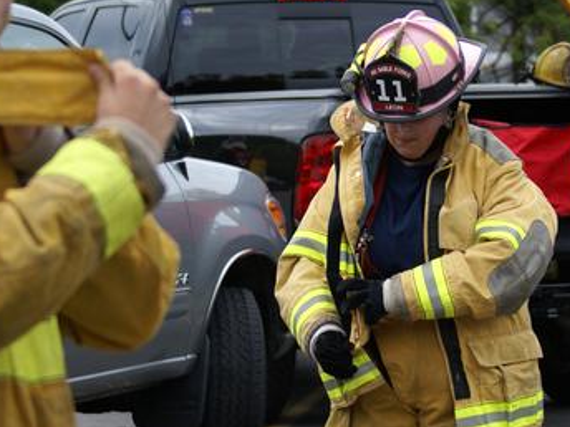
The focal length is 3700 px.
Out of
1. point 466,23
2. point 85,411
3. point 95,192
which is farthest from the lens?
point 466,23

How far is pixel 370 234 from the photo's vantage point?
29.3ft

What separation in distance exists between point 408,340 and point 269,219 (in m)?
6.90

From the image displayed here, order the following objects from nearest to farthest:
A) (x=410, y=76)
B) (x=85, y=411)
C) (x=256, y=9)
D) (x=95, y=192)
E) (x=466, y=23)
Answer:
(x=95, y=192), (x=410, y=76), (x=85, y=411), (x=256, y=9), (x=466, y=23)

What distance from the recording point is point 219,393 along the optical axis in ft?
47.5

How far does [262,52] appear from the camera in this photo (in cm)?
2052

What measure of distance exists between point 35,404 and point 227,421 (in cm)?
931

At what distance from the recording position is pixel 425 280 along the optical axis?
27.8 feet

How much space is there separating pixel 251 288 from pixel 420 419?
23.3 feet

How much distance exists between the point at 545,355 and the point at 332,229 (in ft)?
33.0

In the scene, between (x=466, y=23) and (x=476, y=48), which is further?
(x=466, y=23)

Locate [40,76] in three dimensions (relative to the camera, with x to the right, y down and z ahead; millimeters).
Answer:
(-337, -189, 5118)

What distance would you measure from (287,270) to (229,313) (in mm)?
5683

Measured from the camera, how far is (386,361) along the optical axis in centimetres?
875

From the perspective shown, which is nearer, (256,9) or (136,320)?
(136,320)

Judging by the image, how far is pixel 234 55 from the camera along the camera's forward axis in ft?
66.8

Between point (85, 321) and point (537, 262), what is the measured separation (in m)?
3.30

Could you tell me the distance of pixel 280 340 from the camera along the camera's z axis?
16878 millimetres

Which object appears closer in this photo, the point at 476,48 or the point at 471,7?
the point at 476,48

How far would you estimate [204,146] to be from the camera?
17.8 m

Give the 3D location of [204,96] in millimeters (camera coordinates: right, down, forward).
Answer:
(-395, -575, 18233)

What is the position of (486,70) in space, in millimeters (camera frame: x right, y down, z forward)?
(2992, -2130, 54978)

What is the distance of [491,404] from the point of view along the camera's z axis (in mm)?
8497
